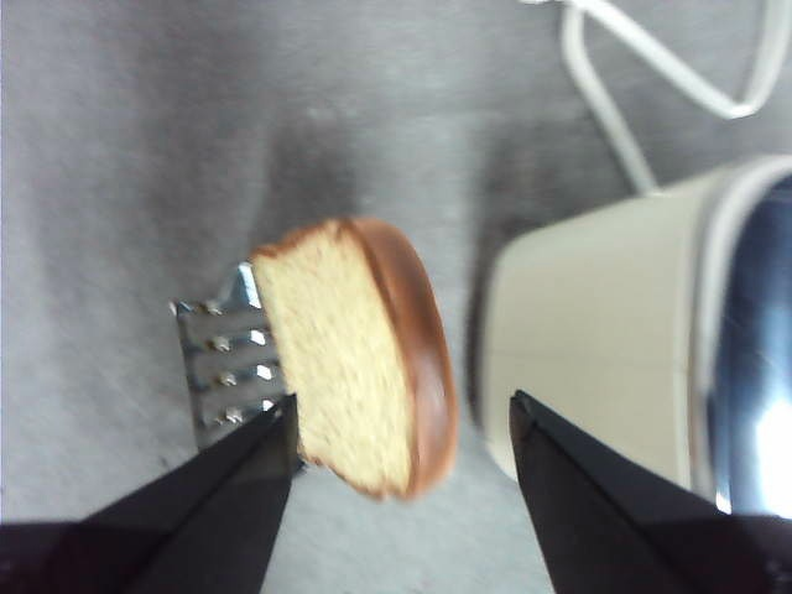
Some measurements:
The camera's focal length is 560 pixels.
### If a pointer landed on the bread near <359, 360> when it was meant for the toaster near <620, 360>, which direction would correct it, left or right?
Right

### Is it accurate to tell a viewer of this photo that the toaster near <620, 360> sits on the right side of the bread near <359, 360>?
Yes

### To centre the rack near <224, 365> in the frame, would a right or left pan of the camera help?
Left

